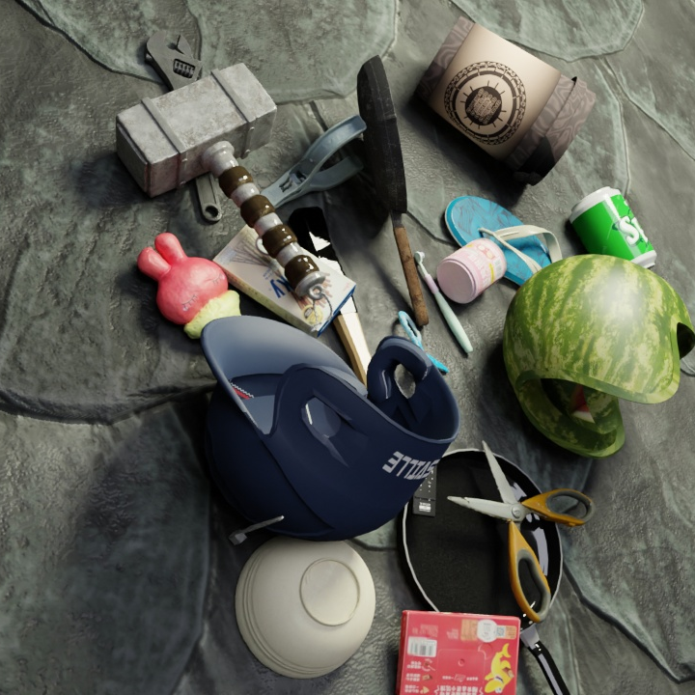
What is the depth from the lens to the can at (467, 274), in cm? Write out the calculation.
Opposite edges: (442, 291), (500, 247)
Real size across the line of sight ≈ 9.9 cm
Apparent size = √((500 − 442)² + (291 − 247)²) = 73 px
Focal length ≈ 890 px
Depth = focal length × real size / apparent size = 890 × 9.9 / 73 = 120.7 cm
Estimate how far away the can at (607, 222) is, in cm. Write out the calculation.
Opposite edges: (600, 188), (647, 268)
Real size across the line of sight ≈ 14.4 cm
Apparent size = √((647 − 600)² + (268 − 188)²) = 93 px
Depth = focal length × real size / apparent size = 890 × 14.4 / 93 = 137.8 cm
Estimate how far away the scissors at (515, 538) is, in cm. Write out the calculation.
Opposite edges: (483, 449), (593, 506)
Real size across the line of sight ≈ 15.1 cm
Apparent size = √((593 − 483)² + (506 − 449)²) = 124 px
Depth = focal length × real size / apparent size = 890 × 15.1 / 124 = 108.4 cm
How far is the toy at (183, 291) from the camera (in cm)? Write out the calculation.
Opposite edges: (157, 235), (210, 321)
Real size across the line of sight ≈ 11.3 cm
Apparent size = √((210 − 157)² + (321 − 235)²) = 101 px
Depth = focal length × real size / apparent size = 890 × 11.3 / 101 = 99.6 cm
